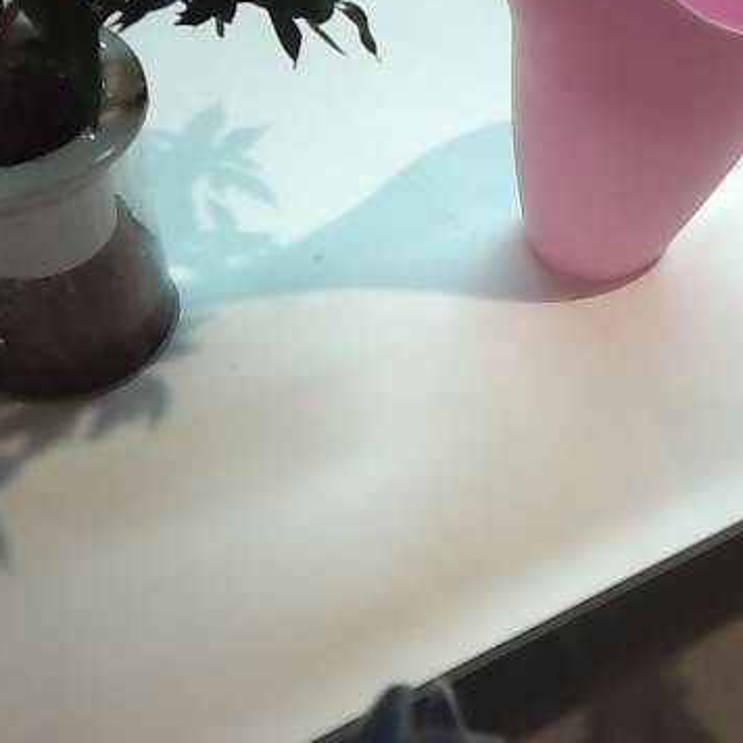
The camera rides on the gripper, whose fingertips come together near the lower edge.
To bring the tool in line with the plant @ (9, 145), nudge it left.
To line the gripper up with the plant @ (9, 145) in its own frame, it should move 17.7 centimetres to the left and 2.6 centimetres down.
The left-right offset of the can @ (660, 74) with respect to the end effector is 6.5 centimetres to the right.
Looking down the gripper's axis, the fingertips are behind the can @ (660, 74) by 31.3 centimetres.
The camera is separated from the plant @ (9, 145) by 34.8 centimetres.
